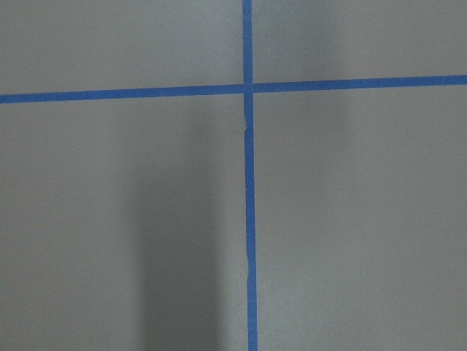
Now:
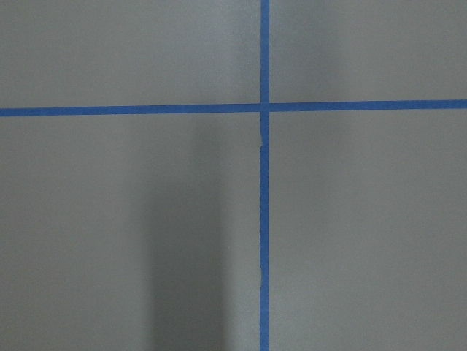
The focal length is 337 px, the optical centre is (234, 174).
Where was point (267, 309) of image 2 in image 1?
[255, 301]
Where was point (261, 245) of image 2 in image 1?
[247, 234]
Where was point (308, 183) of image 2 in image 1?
[296, 167]
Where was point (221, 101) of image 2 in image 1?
[202, 82]
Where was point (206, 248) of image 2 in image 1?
[189, 238]
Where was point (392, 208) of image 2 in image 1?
[385, 192]
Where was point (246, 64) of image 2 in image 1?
[228, 42]
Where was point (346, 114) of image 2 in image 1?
[335, 93]
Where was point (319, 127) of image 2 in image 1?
[306, 108]
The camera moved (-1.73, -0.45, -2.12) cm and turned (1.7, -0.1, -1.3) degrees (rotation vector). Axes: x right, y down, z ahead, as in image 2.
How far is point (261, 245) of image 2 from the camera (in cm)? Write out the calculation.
Match in image 1: (247, 234)
Lens distortion: small
Corrected for the turn = (247, 234) rotated by (-1.7, 0.1, 1.3) degrees = (246, 245)
Disparity in x = 246 - 261 = -15 px
Pixels from centre = 246 - 234 = 12 px
Depth = (focal length * move right - pixels from centre * move ahead) / disparity = (337 * (-1.73) - 12 * (-2.12)) / (-15) = (-583.01 - (-25.44)) / (-15) = -557.57 / (-15) = 37.2 cm
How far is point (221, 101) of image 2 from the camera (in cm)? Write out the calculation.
Match in image 1: (202, 82)
Lens distortion: small
Corrected for the turn = (202, 82) rotated by (-1.7, 0.1, 1.3) degrees = (205, 92)
Disparity in x = 205 - 221 = -16 px
Pixels from centre = 205 - 234 = -29 px
Depth = (focal length * move right - pixels from centre * move ahead) / disparity = (337 * (-1.73) - (-29) * (-2.12)) / (-16) = (-583.01 - 61.48) / (-16) = -644.49 / (-16) = 40.3 cm
